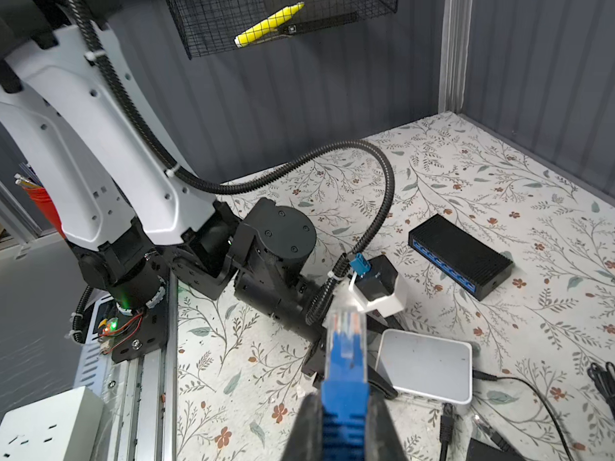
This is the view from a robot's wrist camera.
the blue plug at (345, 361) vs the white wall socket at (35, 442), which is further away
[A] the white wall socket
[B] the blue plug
[A]
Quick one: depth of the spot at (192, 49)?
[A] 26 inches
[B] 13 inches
[A]
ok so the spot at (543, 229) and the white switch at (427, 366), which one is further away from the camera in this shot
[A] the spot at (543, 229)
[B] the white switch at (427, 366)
[A]
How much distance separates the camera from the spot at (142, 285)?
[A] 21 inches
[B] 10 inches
[A]
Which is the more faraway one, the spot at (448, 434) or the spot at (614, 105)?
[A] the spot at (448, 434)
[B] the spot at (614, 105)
[B]
